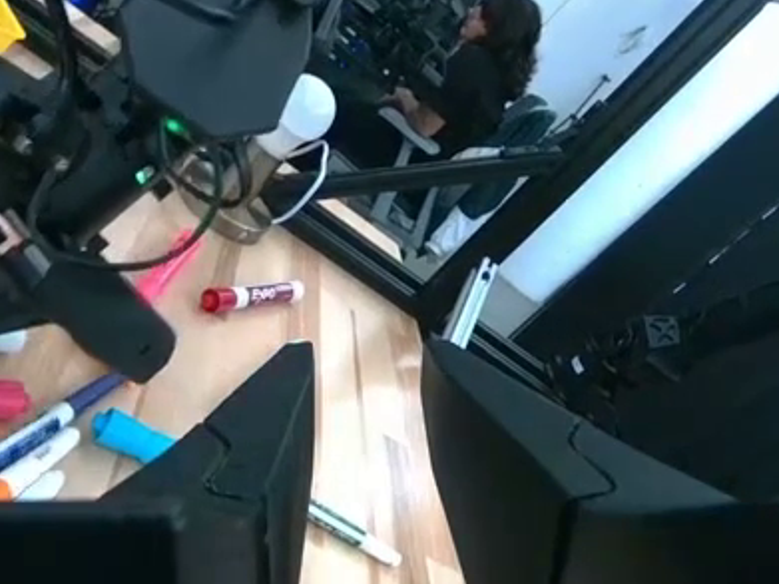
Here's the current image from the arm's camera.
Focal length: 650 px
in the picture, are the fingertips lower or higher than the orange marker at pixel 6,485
Higher.
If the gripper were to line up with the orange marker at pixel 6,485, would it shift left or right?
Left.
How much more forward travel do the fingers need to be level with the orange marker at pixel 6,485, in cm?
12.1 centimetres.
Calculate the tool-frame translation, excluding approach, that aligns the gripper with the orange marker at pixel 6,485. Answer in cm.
Left by 13.8 centimetres; down by 12.3 centimetres.
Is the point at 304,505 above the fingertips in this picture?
No.
